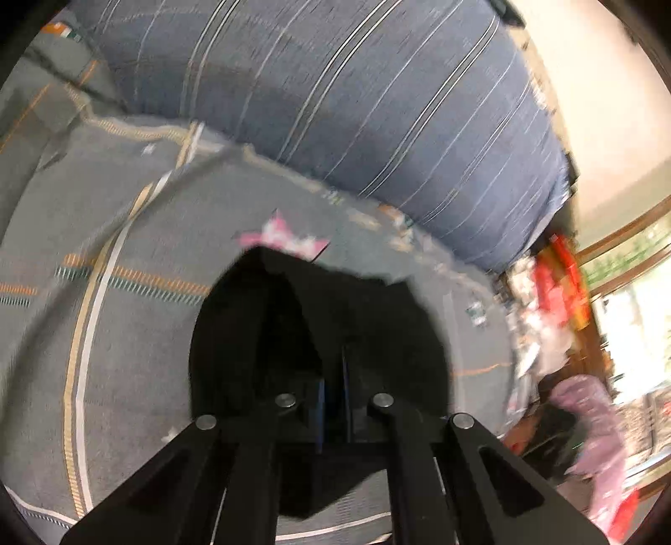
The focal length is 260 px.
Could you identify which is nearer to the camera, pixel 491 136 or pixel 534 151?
pixel 491 136

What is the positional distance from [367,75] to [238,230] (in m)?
0.255

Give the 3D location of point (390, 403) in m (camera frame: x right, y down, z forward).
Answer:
(0.017, 0.038, 0.072)

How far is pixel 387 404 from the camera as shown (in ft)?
0.235

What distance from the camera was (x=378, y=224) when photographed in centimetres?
39.6

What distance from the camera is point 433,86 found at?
0.278 metres

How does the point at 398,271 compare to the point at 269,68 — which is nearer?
the point at 269,68

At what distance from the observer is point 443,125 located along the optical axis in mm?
332

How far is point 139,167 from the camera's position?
187 mm

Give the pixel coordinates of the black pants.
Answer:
[357, 315]

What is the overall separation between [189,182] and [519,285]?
906 mm

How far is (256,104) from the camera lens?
25.4 cm

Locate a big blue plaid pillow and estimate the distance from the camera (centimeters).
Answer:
[357, 105], 28.5 centimeters

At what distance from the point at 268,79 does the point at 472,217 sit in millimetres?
483

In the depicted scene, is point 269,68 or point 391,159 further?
point 391,159

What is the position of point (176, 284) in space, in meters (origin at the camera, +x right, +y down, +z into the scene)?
(-0.123, 0.002, 0.176)

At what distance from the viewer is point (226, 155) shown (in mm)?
261

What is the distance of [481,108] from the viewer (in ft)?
1.031

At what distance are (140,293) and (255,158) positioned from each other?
227 millimetres
